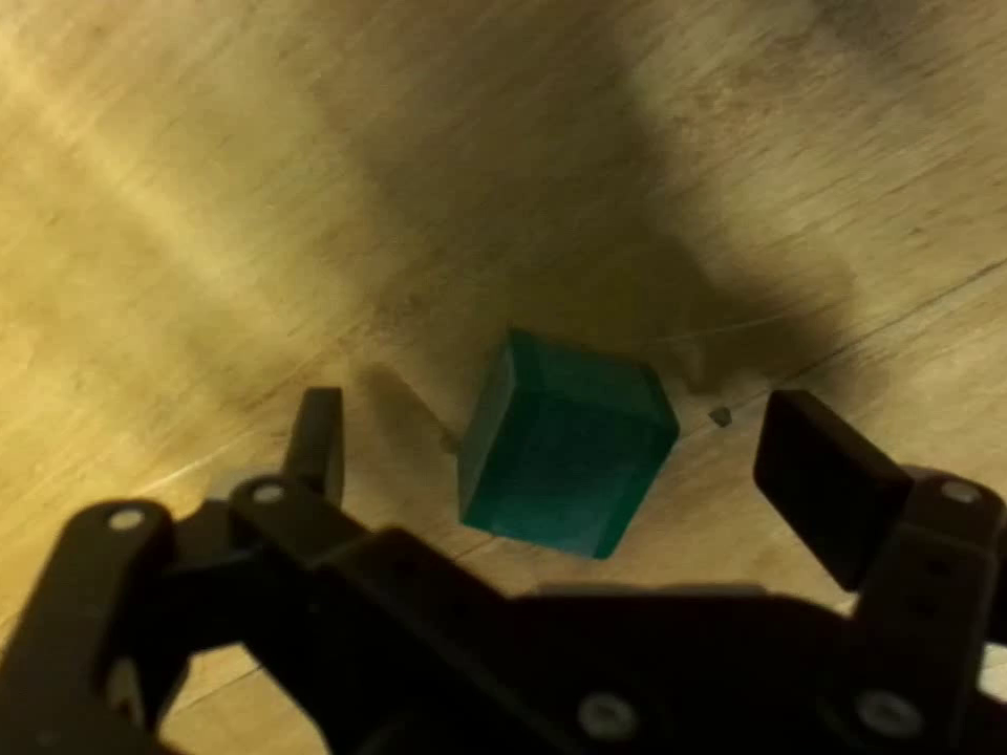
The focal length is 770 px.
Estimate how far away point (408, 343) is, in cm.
18.5
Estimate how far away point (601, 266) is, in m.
0.17
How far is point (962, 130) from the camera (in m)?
0.16
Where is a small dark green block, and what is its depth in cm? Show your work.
Position in the image: (565, 462)
Edge pixels: (540, 545), (594, 351)
Size in pixels = √((594 − 540)² + (545 − 351)²) = 201 px
Real size ≈ 4.5 cm
Distance from the camera = focal length × real size / size in pixels = 770 × 4.5 / 201 = 17.2 cm
